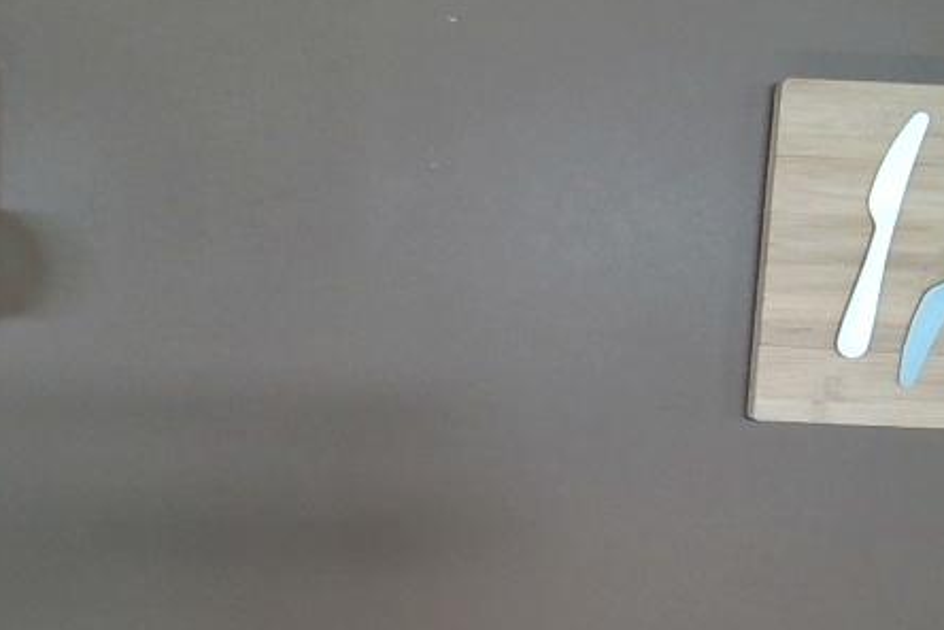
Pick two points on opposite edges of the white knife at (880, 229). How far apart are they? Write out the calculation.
Real span ~ 17.1 cm
Endpoints: (846, 356), (910, 118)
Apparent span = sqrt((910 - 846)**2 + (356 - 118)**2) = 246 px
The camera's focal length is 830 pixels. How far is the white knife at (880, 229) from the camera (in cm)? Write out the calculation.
Depth = focal length * real span / apparent span = 830 * 17.1 / 246 = 57.7 cm
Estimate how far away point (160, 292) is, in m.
0.597
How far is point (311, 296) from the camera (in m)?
0.599
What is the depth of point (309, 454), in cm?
61.8
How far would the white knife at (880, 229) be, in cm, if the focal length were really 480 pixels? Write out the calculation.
Depth = focal length * real span / apparent span = 480 * 17.1 / 246 = 33.4 cm
